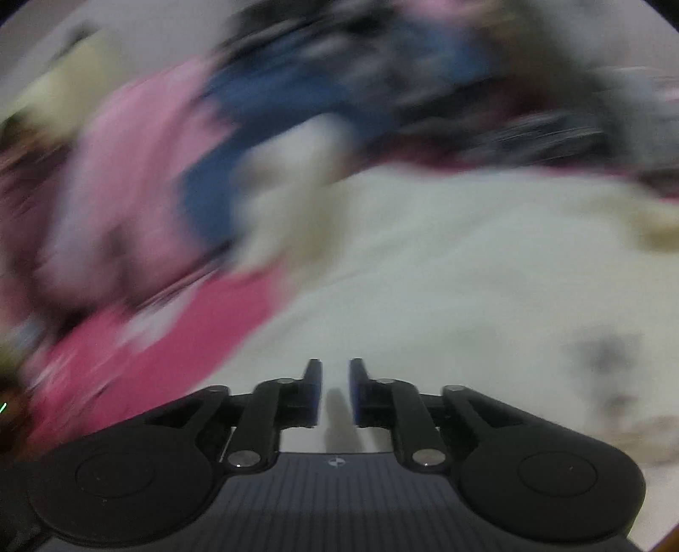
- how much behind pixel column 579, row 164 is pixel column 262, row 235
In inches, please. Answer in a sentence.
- Pixel column 262, row 235 is farther by 4.5 in.
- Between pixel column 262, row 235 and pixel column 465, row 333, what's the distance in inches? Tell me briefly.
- About 9.2 in, straight-line.
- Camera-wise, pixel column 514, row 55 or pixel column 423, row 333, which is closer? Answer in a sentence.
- Pretty sure it's pixel column 423, row 333.
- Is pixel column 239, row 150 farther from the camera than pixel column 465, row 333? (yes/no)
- yes
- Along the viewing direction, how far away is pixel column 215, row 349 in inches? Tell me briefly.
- Estimated at 10.3 in.
